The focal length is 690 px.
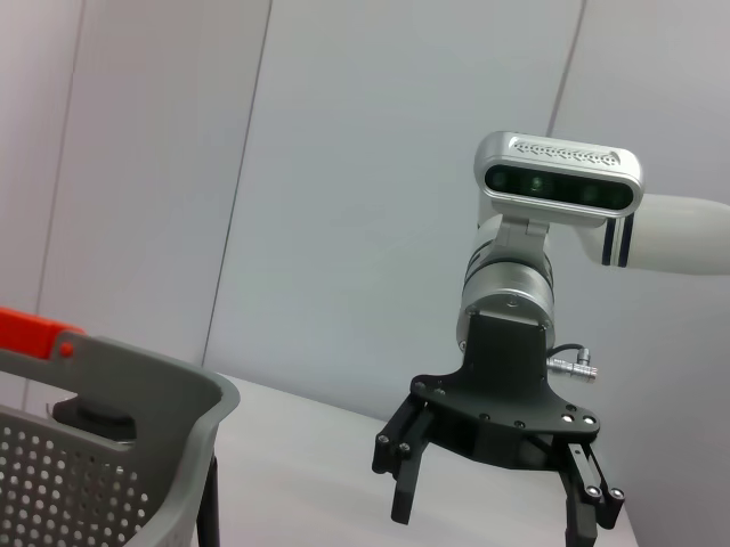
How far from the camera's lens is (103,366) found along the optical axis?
1.366 ft

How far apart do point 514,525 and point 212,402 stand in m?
0.439

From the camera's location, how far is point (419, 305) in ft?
2.961

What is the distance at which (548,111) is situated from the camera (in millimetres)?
834

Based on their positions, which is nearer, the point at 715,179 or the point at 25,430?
the point at 25,430

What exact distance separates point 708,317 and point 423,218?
0.353 metres

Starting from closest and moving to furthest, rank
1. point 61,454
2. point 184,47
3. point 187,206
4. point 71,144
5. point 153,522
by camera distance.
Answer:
1. point 153,522
2. point 61,454
3. point 71,144
4. point 184,47
5. point 187,206

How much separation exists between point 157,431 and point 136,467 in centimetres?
2.8

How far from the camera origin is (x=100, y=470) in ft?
1.392

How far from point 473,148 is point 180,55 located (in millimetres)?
362

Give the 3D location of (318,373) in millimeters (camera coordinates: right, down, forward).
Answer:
(-52, 130, 945)

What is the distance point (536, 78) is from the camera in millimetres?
831

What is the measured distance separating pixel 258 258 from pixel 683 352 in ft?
1.786

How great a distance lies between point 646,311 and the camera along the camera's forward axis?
831mm

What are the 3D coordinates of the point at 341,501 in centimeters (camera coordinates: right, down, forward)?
(-1.5, 21.7, 67.5)

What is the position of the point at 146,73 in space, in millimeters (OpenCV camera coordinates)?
(-199, -194, 661)

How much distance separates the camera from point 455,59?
33.35 inches

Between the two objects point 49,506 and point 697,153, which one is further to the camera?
point 697,153

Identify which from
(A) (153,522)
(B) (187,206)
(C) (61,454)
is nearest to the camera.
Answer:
(A) (153,522)

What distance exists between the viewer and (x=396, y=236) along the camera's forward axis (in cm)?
89.8

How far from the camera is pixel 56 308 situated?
2.044ft

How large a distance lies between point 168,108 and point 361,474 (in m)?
0.432

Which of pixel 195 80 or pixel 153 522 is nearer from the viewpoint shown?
pixel 153 522
